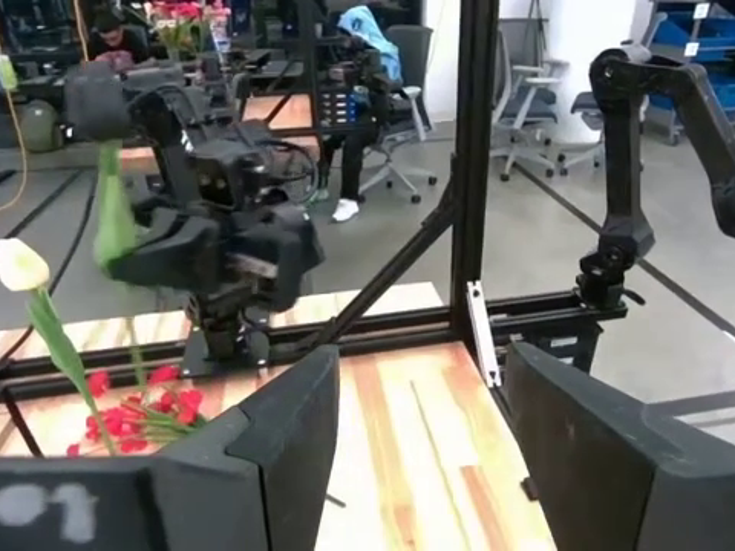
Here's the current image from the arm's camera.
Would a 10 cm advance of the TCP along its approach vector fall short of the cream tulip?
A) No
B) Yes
B
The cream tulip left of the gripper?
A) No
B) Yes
B
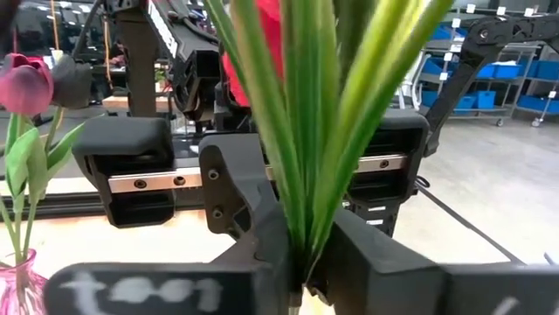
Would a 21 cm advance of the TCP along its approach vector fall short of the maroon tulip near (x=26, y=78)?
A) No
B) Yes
A
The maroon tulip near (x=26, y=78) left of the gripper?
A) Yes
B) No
A
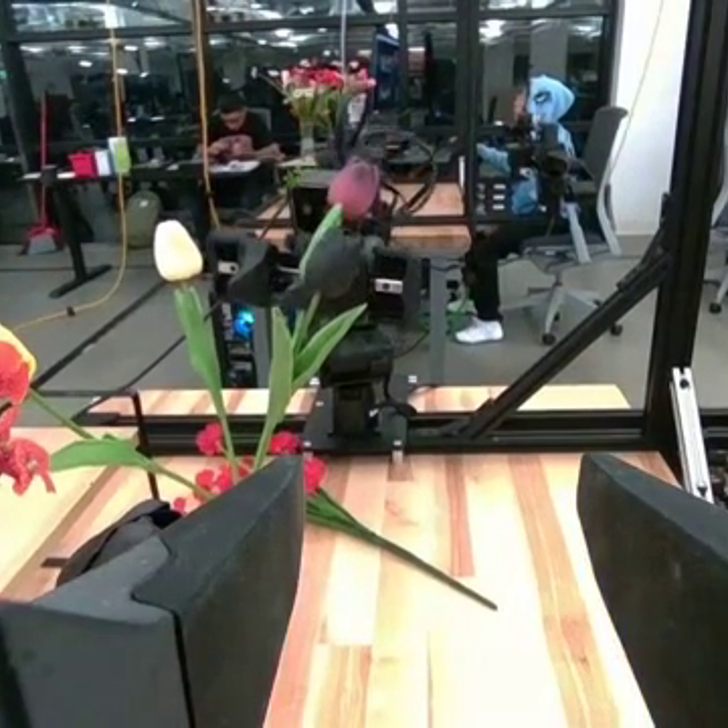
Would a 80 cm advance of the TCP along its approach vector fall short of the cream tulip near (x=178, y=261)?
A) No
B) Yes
A
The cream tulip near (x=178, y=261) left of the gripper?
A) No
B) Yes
B
